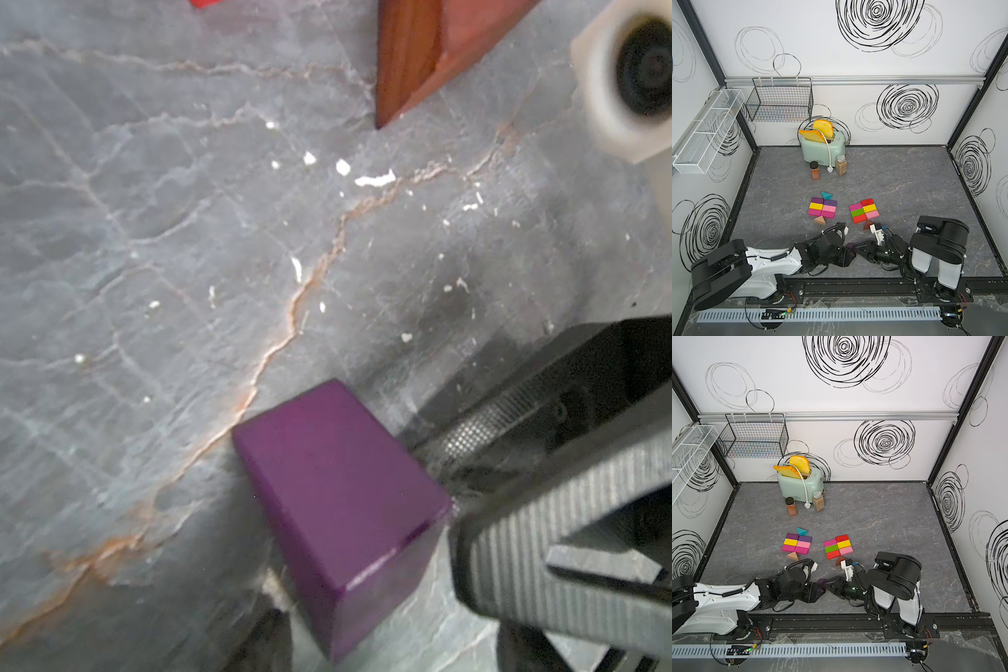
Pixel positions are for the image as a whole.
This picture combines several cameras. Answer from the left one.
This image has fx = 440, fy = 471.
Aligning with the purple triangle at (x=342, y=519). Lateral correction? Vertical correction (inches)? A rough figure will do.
Move the gripper 0 in left and 1 in up.

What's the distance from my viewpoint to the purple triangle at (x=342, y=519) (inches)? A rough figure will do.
3 in or so.

